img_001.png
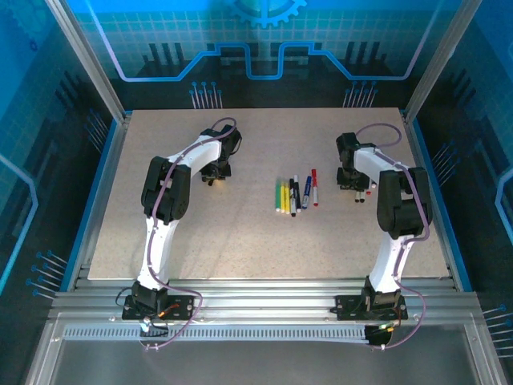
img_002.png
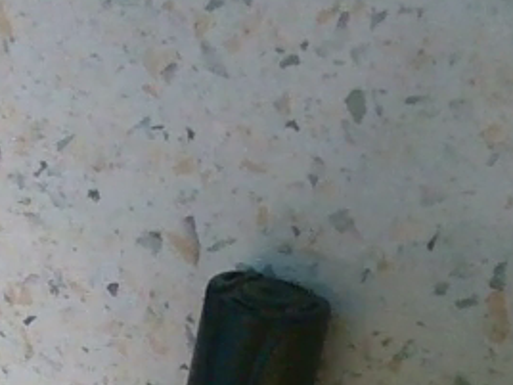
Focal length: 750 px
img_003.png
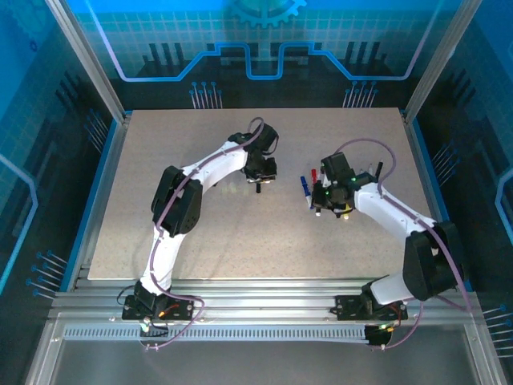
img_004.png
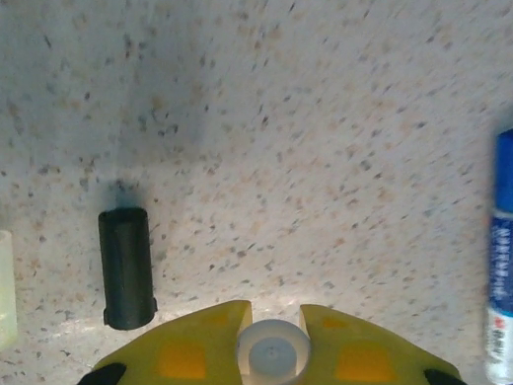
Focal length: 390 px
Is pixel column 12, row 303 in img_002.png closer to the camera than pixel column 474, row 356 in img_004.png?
yep
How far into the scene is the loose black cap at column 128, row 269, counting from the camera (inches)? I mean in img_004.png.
4.8
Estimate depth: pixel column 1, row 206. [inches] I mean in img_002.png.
4.4
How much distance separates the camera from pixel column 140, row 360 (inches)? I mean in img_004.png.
2.6
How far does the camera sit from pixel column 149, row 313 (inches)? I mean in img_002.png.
4.1
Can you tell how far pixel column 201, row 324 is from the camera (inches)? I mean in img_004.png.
3.1
